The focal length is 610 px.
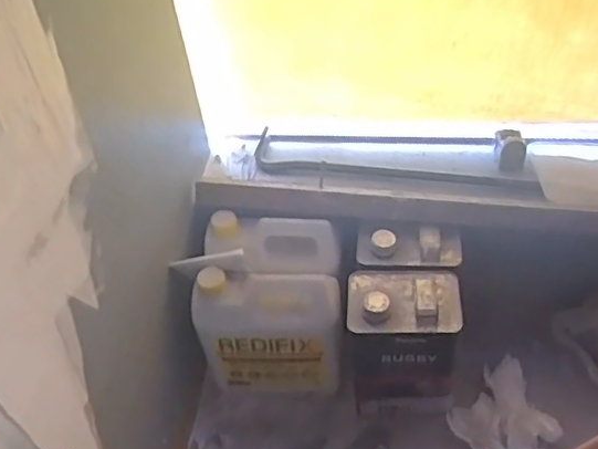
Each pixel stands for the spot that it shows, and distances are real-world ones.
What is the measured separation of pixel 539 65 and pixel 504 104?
91 mm

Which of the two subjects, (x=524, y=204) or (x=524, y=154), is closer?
(x=524, y=204)

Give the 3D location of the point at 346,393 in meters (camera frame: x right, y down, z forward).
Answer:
(0.076, 0.267, 0.967)

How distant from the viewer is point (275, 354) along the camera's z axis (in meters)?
0.896

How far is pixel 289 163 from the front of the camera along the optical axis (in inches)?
39.10

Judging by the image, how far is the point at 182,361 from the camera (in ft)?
2.996

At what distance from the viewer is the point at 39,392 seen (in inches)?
23.11

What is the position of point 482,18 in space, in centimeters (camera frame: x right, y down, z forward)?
(25.5, -28.7, 84.0)

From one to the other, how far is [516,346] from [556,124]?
0.378 m

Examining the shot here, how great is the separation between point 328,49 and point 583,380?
0.678 m

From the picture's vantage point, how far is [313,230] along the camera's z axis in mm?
910

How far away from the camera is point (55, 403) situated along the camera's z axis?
607mm

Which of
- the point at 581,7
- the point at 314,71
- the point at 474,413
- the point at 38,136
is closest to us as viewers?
the point at 38,136

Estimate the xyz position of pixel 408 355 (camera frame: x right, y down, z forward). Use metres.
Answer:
(0.151, 0.181, 0.837)

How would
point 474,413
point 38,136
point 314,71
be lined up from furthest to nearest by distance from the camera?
point 314,71
point 474,413
point 38,136

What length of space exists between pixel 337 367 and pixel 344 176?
29.3 centimetres

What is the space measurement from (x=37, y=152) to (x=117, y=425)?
337 mm

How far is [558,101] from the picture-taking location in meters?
0.911

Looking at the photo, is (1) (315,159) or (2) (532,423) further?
(1) (315,159)

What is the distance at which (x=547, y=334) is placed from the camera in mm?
1000

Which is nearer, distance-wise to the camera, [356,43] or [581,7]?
[581,7]

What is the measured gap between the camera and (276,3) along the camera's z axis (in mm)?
970

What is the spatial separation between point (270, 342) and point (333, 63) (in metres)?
0.458
